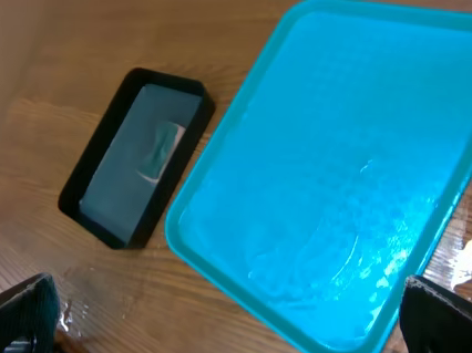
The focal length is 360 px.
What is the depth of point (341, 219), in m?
0.397
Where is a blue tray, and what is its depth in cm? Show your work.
Position in the image: (317, 198)
Endpoints: (256, 315), (418, 9)
Size in the image = sqrt((418 - 256)^2 + (315 - 9)^2) = 346 px
Real size: about 40.7 cm
Depth = focal length * real size / size in the image = 360 * 40.7 / 346 = 42.3 cm
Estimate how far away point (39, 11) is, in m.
0.896
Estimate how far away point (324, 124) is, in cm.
44.8
